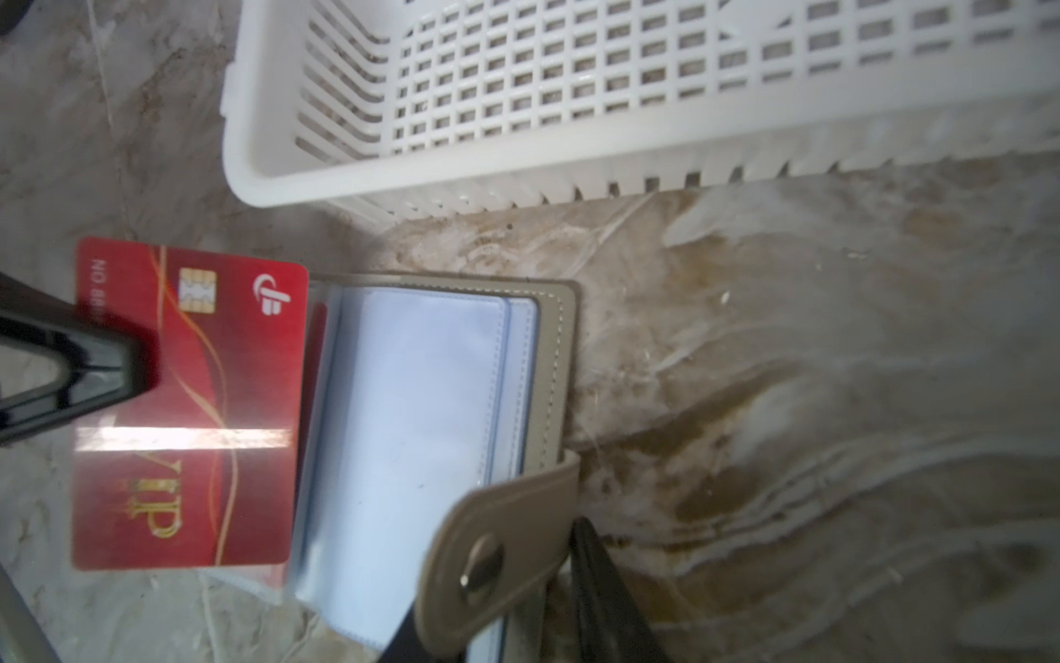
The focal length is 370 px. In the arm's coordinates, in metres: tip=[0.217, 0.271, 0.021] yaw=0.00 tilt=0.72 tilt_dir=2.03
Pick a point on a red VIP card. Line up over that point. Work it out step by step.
Red VIP card: at (185, 459)
Where the gripper would land: (534, 532)
Error right in the picture ≈ -0.090 m
Error up in the picture ≈ 0.018 m
Picture right, in the arm's axes = (cos(yaw), sin(yaw)) = (cos(0.00), sin(0.00)) = (1.000, 0.000)
Picture up, in the arm's axes = (-sin(yaw), cos(yaw)) = (0.000, 1.000)
Move = error right * picture right + error up * picture up = -0.090 * (1.000, 0.000) + 0.018 * (0.000, 1.000) = (-0.090, 0.018) m
Target = tip + move = (0.217, 0.271) + (-0.090, 0.018) = (0.127, 0.289) m
Distance to move = sqrt((-0.090)^2 + 0.018^2) = 0.092 m
Lined up before moving (within 0.02 m)? 0.092 >= 0.02, so no
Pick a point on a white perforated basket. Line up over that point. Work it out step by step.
White perforated basket: at (410, 109)
Where the gripper would land: (534, 532)
Error right in the picture ≈ -0.043 m
Error up in the picture ≈ 0.128 m
Picture right, in the arm's axes = (cos(yaw), sin(yaw)) = (cos(0.00), sin(0.00)) = (1.000, 0.000)
Picture up, in the arm's axes = (-sin(yaw), cos(yaw)) = (0.000, 1.000)
Move = error right * picture right + error up * picture up = -0.043 * (1.000, 0.000) + 0.128 * (0.000, 1.000) = (-0.043, 0.128) m
Target = tip + move = (0.217, 0.271) + (-0.043, 0.128) = (0.174, 0.399) m
Distance to move = sqrt((-0.043)^2 + 0.128^2) = 0.135 m
Lined up before moving (within 0.02 m)? 0.135 >= 0.02, so no
